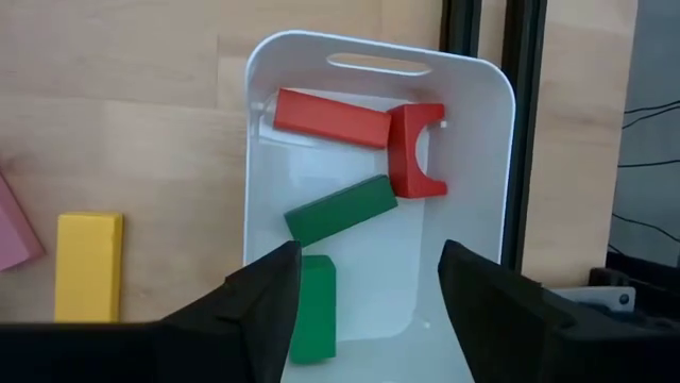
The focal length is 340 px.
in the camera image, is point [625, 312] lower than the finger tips Yes.
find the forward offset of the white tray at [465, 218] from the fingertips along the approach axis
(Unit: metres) Approx. 0.101 metres.
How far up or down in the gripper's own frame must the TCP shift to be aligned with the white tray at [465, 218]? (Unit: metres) 0.036 metres down.
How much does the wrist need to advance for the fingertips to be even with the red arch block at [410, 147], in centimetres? Approx. 12.2 centimetres.
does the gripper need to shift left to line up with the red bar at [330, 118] Yes.
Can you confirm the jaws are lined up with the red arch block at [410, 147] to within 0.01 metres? No.
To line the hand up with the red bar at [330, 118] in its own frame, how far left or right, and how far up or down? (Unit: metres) 0.018 metres left, 0.022 metres up.
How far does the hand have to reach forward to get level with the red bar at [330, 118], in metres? Approx. 0.131 metres.
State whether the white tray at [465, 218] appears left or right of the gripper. Right.
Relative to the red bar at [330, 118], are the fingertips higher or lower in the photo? Lower.
